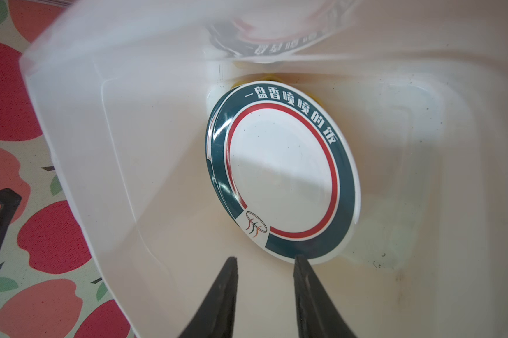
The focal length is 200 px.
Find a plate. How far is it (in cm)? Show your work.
Position in the image: (282, 168)
Opposite edges: (240, 85), (327, 259)
Apparent size = √((327 − 240)² + (259 − 85)²) = 195 px
Actual size ≈ 17.3 cm
Depth = focal length × actual size ÷ apparent size = 200 × 17.3 ÷ 195 = 17.7 cm
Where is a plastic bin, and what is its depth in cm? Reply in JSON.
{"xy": [422, 73], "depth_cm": 14.7}
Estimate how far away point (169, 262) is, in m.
0.242
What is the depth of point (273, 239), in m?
0.226
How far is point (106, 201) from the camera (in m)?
0.226
